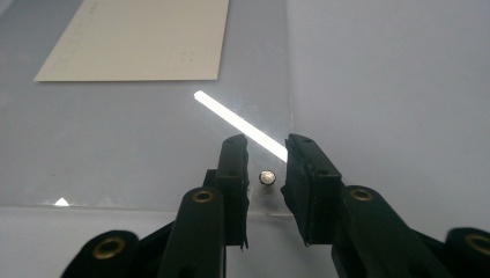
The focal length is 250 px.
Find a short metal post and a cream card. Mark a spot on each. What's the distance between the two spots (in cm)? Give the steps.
Short metal post: pixel (266, 176), depth ≈ 12.3 cm
Cream card: pixel (143, 39), depth ≈ 18.9 cm
Difference in the image plane ≈ 12.8 cm
Depth difference = 18.9 - 12.3 = 6.6 cm
Straight-line distance = √(difference in the image plane² + depth difference²) = √(12.8² + 6.6²) = 14.4 cm
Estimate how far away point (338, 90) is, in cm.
15.6
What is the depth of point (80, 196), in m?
0.13
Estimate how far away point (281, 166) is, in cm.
13.4
